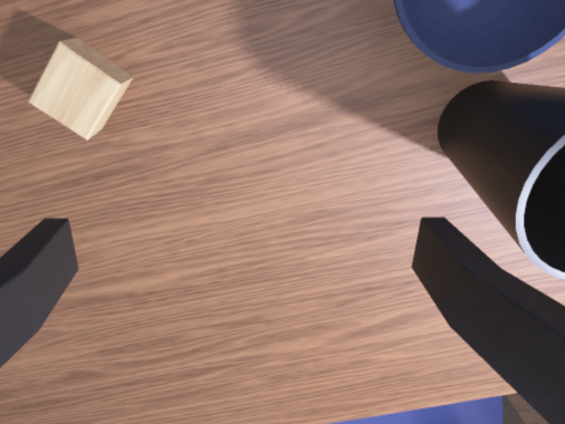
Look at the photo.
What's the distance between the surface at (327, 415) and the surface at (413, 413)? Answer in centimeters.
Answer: 160.6 cm
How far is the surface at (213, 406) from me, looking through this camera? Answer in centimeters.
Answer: 36.7 cm
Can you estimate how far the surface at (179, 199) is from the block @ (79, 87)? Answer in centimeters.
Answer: 9.4 cm
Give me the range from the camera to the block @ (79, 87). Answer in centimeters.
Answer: 20.9 cm
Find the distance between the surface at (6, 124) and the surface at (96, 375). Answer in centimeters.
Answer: 22.0 cm
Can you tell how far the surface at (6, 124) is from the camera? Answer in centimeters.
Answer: 24.1 cm
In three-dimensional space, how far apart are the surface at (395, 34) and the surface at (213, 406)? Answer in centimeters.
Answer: 33.0 cm
